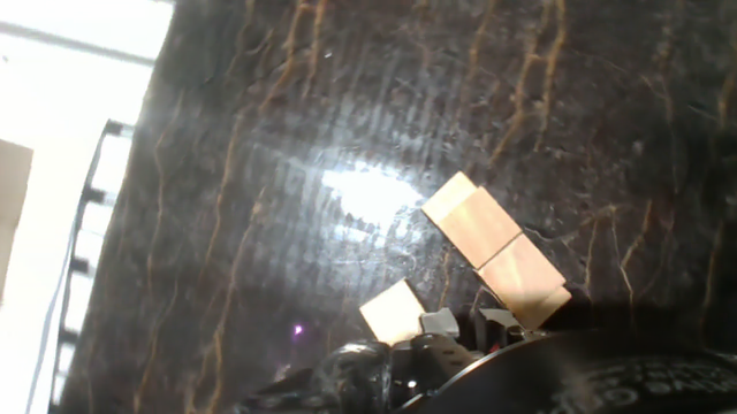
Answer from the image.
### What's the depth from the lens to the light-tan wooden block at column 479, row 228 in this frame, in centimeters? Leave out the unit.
25.5

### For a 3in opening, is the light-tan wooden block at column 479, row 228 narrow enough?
Yes

